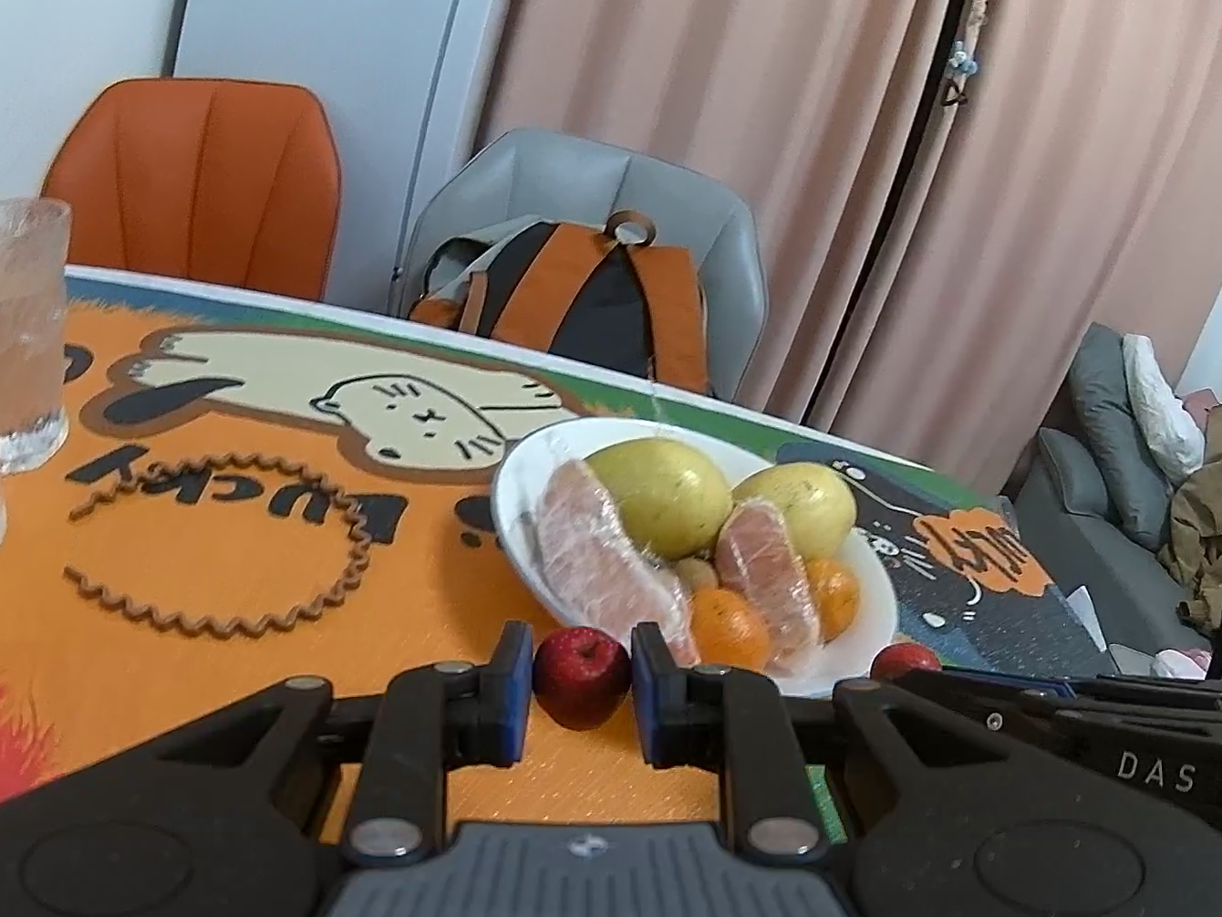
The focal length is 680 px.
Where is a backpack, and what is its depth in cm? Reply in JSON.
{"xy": [569, 290], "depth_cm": 77.6}
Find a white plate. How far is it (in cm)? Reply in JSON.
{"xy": [523, 475], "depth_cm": 32.8}
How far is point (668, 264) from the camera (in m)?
0.81
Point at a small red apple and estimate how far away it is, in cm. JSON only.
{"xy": [579, 669], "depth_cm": 12.7}
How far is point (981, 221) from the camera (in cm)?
145.3
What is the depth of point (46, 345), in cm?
24.4
